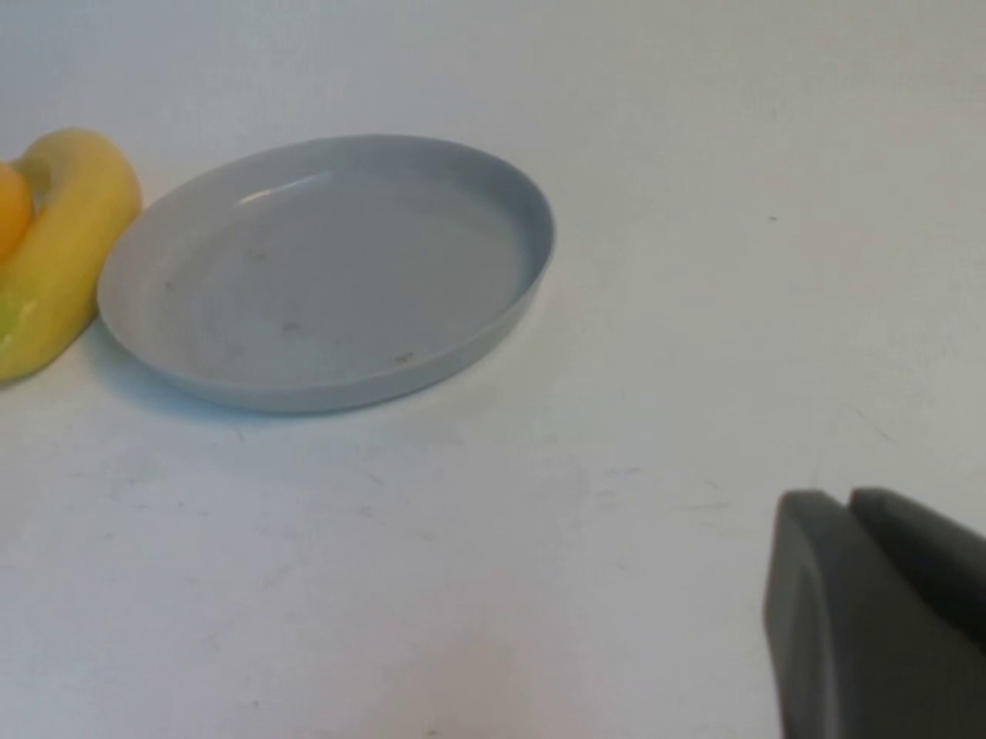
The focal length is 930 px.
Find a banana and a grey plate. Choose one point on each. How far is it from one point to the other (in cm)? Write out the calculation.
Banana: at (83, 183), depth ~ 43.1 cm
Grey plate: at (333, 273), depth ~ 41.5 cm
Gap in the image plane ~ 12.3 cm
Depth gap = 43.1 - 41.5 = 1.6 cm
Distance = sqrt(gap in the image plane**2 + depth gap**2) = sqrt(12.3**2 + 1.6**2) = 12.4 cm
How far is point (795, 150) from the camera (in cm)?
46.5
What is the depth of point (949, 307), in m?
0.365
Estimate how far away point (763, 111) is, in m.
0.498
